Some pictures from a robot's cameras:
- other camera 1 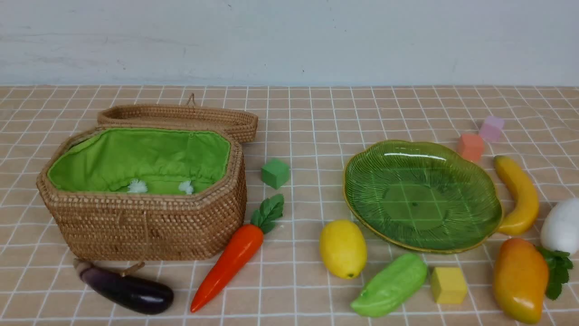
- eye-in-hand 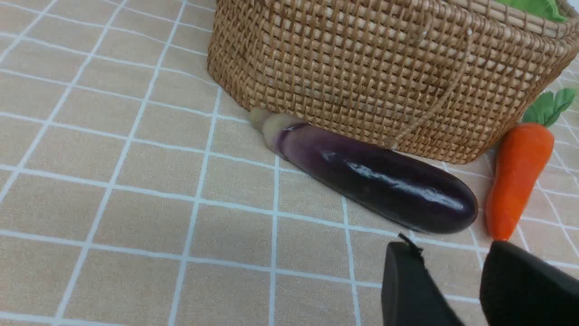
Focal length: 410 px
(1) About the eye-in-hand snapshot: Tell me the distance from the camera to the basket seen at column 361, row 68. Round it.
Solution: 27 centimetres
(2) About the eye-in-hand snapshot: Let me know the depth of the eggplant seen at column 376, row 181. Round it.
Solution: 25 centimetres
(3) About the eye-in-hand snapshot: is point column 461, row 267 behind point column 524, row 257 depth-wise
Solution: yes
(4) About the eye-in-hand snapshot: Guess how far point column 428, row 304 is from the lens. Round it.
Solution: 8 centimetres
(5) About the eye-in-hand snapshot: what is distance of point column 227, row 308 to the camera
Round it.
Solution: 20 centimetres
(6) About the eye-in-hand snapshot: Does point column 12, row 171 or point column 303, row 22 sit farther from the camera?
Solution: point column 303, row 22
